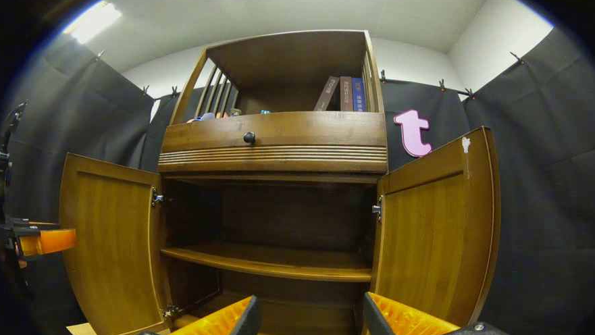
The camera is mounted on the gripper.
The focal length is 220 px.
depth order point (178, 188) vs point (149, 82) - farther	Point (149, 82).
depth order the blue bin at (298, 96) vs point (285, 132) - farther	Not in this picture.
depth to point (165, 186)	500mm.
